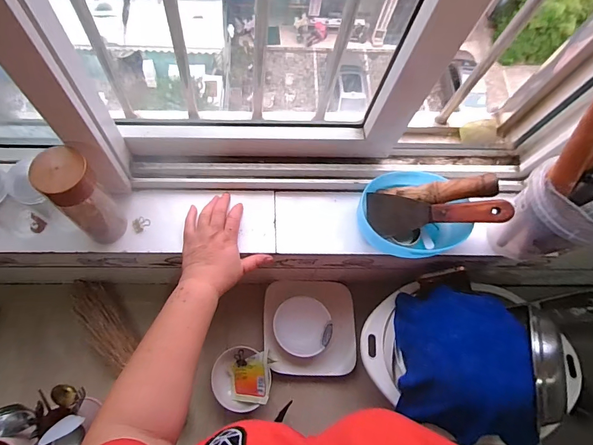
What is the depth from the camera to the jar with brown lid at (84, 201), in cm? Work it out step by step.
Edges: (36, 154), (125, 232)
Actual span across the view: about 16.0 cm
Span in the image = sqrt((125 - 36)^2 + (232 - 154)^2) = 118 px
Focal length: about 360 px
Depth = focal length * actual span / span in the image = 360 * 16.0 / 118 = 48.8 cm
